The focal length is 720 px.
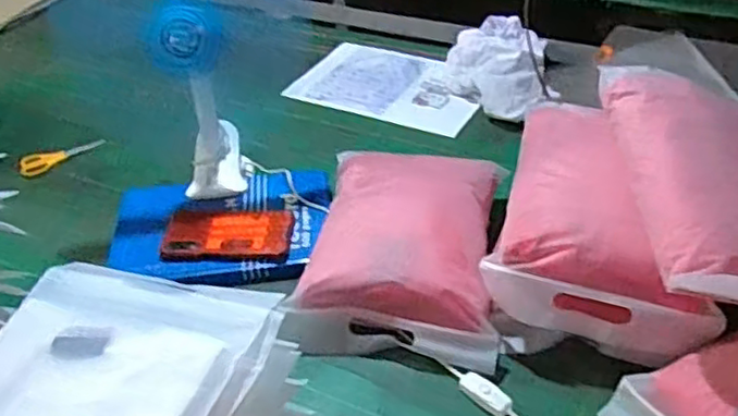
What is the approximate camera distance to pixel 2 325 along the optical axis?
26.41 inches

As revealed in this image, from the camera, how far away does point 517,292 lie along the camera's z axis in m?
0.75

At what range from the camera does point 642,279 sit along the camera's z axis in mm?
705

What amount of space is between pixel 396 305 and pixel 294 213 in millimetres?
242

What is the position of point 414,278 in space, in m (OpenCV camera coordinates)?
(0.047, 0.073, 0.749)

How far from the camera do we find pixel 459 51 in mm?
1261

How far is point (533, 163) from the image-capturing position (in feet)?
2.75

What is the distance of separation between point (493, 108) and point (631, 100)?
38.7cm

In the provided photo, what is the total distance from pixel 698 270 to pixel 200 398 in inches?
17.43

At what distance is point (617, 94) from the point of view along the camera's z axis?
78.7 cm

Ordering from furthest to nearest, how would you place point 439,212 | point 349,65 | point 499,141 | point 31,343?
point 349,65
point 499,141
point 439,212
point 31,343

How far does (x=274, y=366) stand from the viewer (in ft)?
2.13

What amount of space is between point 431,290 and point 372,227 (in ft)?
0.43

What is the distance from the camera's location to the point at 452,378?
0.75m

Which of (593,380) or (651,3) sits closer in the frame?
(593,380)

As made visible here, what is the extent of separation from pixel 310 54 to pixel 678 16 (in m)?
1.14

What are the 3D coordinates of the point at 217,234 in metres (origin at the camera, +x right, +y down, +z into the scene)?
(-0.194, 0.034, 0.916)

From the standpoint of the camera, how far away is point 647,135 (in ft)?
2.42

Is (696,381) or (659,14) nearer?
(696,381)

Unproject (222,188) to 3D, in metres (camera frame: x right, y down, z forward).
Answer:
(-0.205, -0.027, 1.008)

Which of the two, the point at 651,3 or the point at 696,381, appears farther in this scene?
the point at 651,3

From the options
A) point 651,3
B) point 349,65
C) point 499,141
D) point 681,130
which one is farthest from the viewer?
point 651,3

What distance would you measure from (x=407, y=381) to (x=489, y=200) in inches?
10.74
